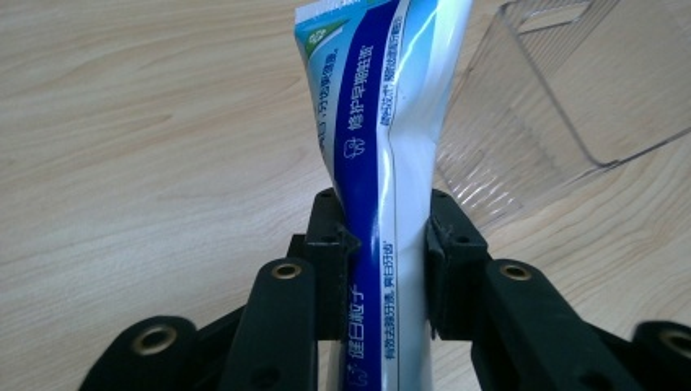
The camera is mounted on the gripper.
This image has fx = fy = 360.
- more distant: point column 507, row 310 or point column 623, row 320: point column 623, row 320
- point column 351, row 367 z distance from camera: 8.0 cm
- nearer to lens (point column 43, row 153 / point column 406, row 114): point column 406, row 114
